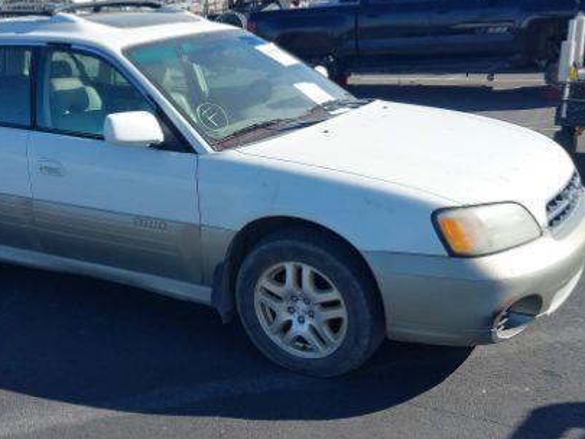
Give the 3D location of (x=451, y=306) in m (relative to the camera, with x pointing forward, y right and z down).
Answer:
(3.41, 0.68, 0.38)

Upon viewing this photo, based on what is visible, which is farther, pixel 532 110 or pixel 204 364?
pixel 532 110

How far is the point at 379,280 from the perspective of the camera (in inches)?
138

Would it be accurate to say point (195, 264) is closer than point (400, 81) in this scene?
Yes

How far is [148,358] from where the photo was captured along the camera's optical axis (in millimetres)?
4070

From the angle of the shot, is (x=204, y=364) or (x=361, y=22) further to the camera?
(x=361, y=22)

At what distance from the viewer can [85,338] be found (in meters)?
4.32

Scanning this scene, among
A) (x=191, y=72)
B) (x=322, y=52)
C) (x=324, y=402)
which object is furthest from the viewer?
(x=322, y=52)

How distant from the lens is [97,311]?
15.4 ft

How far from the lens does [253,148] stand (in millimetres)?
3890

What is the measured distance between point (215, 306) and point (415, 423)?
1.16 metres

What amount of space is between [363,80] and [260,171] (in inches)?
446

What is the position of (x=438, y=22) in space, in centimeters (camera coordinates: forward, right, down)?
(1199, 216, -293)

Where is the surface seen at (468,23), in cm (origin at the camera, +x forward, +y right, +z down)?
(1179, 256, -285)

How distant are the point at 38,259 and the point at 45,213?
36cm

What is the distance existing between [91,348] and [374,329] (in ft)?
5.21

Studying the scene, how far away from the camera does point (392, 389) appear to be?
371 cm

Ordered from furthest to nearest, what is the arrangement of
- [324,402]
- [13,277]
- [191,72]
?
[13,277] → [191,72] → [324,402]

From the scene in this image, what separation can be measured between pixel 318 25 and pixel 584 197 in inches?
359

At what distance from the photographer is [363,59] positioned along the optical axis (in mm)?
12760

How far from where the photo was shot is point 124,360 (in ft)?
13.3

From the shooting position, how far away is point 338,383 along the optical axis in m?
3.77

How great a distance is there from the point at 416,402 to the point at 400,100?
8.85 metres
